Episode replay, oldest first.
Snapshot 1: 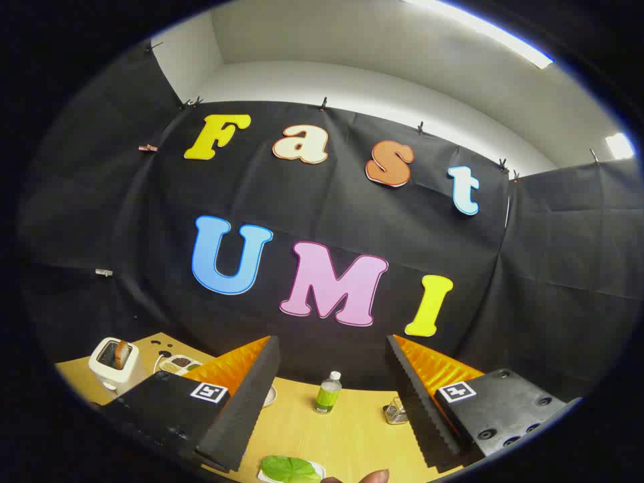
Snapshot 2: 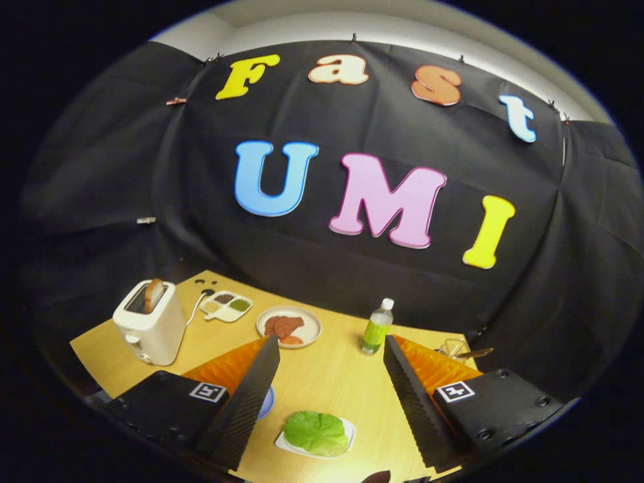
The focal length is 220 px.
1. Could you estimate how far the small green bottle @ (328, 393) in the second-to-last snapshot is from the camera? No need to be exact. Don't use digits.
Forty-six centimetres
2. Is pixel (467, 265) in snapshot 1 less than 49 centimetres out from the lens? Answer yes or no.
No
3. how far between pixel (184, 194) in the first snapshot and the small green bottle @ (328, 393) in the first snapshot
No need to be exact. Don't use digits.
One hundred one centimetres
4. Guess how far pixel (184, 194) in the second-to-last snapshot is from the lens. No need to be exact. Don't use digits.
Eighty-two centimetres
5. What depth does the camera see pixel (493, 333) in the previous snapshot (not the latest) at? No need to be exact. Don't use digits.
Seventy centimetres
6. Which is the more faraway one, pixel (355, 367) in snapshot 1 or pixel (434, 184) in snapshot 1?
Pixel (434, 184) in snapshot 1
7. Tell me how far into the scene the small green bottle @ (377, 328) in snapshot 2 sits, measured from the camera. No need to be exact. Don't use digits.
Fifty centimetres
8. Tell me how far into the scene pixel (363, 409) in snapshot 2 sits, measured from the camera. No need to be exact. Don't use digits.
Thirty-four centimetres
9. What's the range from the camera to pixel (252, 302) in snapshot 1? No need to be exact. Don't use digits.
Seventy-six centimetres
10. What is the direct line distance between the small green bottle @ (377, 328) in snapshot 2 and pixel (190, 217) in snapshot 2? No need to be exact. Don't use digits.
Ninety-five centimetres
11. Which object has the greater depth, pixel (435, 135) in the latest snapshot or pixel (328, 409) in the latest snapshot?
Pixel (435, 135) in the latest snapshot
